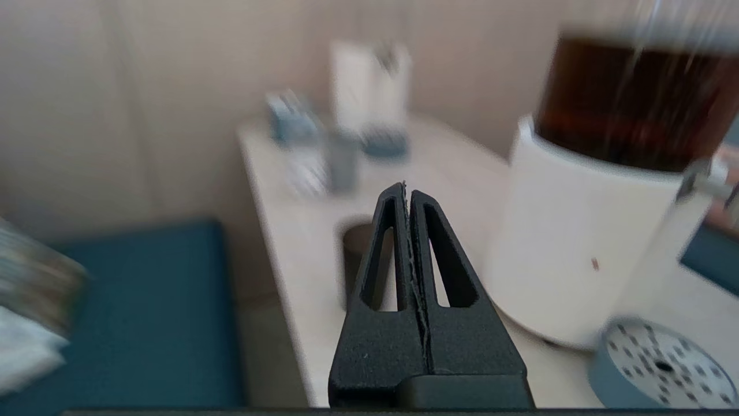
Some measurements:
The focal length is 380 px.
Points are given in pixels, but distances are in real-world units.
| point-to-point distance the spot at pixel (x=649, y=396)–the spot at pixel (x=592, y=71) | 31.5 centimeters |
| closer: the spot at pixel (x=337, y=327) or the spot at pixel (x=47, y=218) | The spot at pixel (x=337, y=327) |
| measured depth of the spot at pixel (x=600, y=89) | 35.3 centimeters |
| distant one of the spot at pixel (x=77, y=344), the spot at pixel (x=639, y=76) | The spot at pixel (x=77, y=344) |
| distance camera to the spot at pixel (x=592, y=71) | 35.6 centimeters |
| lens-to-spot at pixel (x=649, y=396) distance | 35.7 centimeters |
